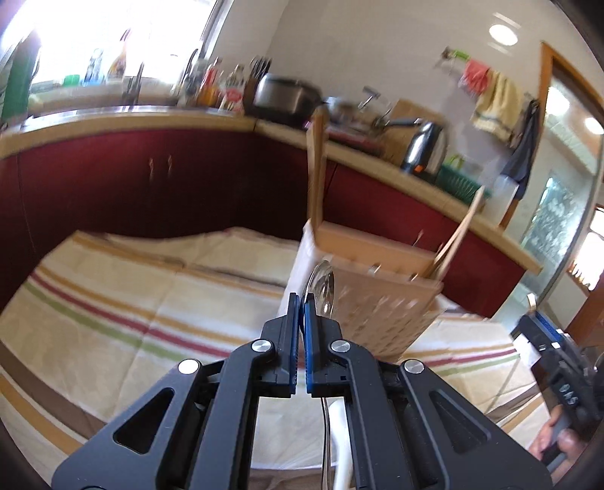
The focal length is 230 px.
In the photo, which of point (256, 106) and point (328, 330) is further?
point (256, 106)

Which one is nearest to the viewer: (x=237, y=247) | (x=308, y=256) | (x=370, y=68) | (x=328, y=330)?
(x=328, y=330)

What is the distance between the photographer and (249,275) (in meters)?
0.362

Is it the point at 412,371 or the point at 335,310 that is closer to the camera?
the point at 412,371

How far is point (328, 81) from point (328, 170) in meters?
0.814

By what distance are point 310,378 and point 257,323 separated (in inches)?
8.66

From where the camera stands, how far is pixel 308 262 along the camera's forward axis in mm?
183

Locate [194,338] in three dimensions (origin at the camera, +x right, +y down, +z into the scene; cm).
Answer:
(-11.9, 10.5, 22.3)

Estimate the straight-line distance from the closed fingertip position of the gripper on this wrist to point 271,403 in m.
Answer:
0.140

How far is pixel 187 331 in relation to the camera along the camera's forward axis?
0.226 meters

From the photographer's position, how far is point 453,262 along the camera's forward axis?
0.601 meters

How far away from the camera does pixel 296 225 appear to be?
32.33 inches

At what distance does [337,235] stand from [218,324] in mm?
171

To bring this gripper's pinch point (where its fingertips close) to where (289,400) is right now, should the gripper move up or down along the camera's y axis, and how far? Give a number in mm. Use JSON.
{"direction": "down", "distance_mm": 125}

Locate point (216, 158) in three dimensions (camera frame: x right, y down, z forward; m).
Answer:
(-0.284, -0.281, 0.696)

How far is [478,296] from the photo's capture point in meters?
0.589

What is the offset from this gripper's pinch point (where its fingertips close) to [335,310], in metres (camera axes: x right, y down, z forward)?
(0.030, 0.024, 0.068)

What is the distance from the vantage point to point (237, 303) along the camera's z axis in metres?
0.288

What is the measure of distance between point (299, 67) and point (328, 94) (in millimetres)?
297

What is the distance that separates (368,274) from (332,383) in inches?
4.70

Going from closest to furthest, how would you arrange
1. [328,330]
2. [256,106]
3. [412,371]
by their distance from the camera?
[412,371]
[328,330]
[256,106]

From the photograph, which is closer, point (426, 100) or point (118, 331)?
point (118, 331)

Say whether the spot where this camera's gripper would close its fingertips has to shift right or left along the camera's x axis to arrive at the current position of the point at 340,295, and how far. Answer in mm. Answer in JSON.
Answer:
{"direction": "right", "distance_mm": 32}

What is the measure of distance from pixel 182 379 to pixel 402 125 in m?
0.875

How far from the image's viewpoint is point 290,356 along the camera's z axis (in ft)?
0.254

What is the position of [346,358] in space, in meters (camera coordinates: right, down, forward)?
(0.015, 0.039, 0.071)

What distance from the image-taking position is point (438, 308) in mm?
233
